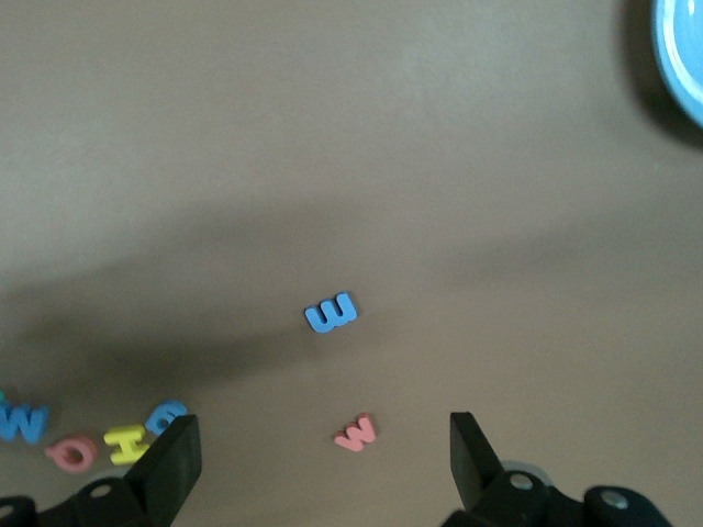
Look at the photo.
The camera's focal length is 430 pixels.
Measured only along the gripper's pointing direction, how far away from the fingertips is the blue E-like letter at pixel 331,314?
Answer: 17.2 centimeters
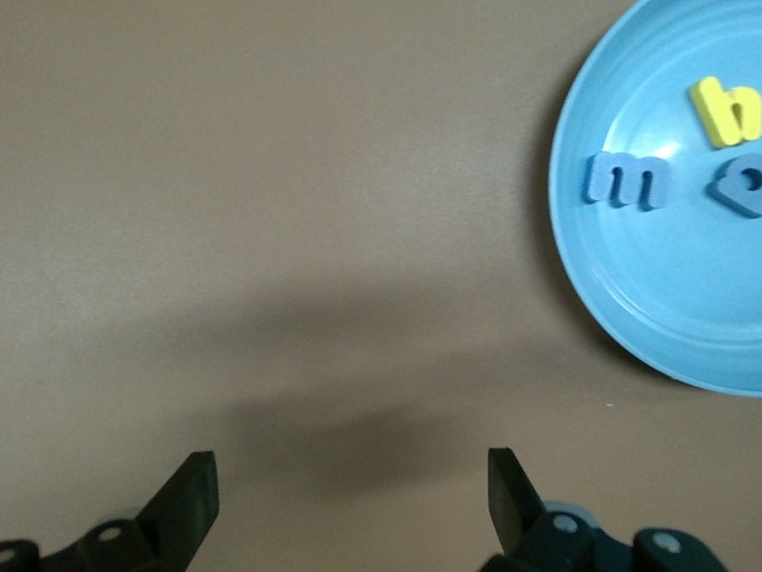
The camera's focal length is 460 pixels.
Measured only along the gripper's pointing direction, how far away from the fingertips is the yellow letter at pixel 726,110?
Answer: 6.1 centimeters
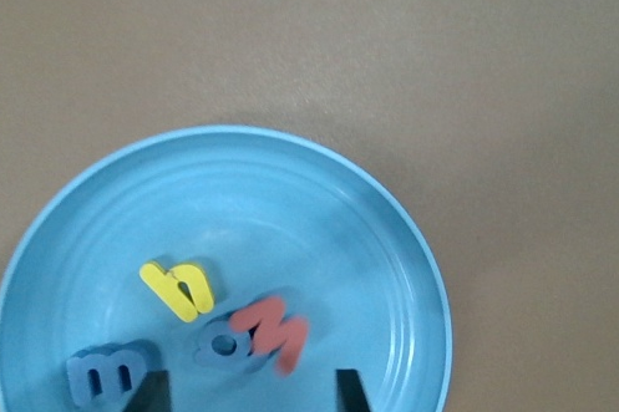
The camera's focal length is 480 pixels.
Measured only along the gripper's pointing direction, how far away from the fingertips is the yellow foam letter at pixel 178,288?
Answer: 5.7 centimeters
